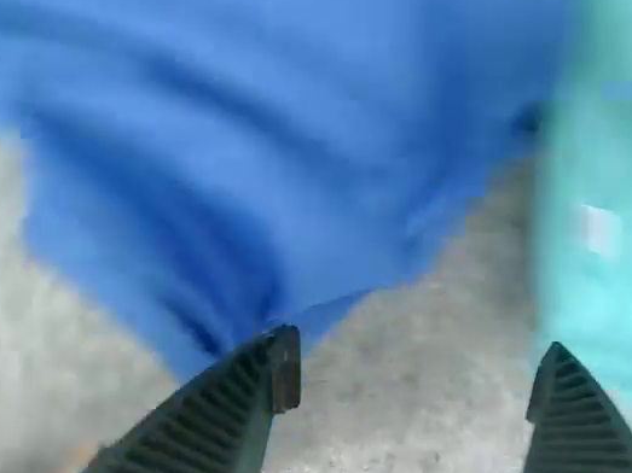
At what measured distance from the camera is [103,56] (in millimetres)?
190

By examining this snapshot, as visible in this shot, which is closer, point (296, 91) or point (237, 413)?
point (237, 413)

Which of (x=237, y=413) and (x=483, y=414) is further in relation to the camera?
(x=483, y=414)

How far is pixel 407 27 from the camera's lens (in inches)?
7.26

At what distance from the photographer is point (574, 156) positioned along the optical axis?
165 millimetres

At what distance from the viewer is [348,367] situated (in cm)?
22.7

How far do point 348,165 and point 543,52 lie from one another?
0.076 meters

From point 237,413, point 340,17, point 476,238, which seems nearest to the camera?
point 237,413

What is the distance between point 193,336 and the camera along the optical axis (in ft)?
0.729

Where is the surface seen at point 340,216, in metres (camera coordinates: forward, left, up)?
(0.206, -0.009, 0.008)

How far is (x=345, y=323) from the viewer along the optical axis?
221 millimetres

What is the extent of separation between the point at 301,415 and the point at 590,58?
175 millimetres

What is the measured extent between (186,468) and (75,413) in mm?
177

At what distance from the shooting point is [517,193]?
201mm

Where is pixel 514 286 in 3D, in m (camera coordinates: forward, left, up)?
(0.214, -0.079, -0.020)

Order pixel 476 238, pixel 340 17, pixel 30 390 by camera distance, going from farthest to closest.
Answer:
pixel 30 390 > pixel 476 238 > pixel 340 17

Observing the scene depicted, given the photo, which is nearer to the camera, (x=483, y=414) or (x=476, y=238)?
(x=476, y=238)

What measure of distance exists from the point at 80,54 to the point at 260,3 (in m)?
0.063

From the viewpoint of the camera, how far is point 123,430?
23.9 centimetres

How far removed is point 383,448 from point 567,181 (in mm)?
142

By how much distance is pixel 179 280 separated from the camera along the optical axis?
0.214 meters

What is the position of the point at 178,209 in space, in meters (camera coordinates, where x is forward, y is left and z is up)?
(0.206, 0.051, 0.010)

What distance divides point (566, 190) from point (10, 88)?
0.618 feet
